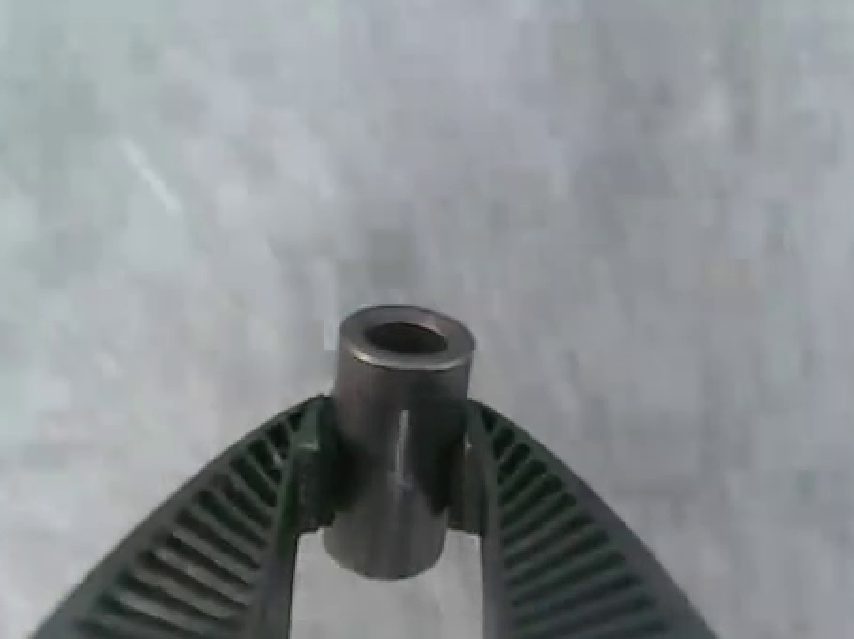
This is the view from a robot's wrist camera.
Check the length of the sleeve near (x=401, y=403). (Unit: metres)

around 0.039 metres

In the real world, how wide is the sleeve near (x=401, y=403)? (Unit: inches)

0.7 inches, roughly.

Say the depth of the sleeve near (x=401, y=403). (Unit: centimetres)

Depth: 11.0 centimetres.

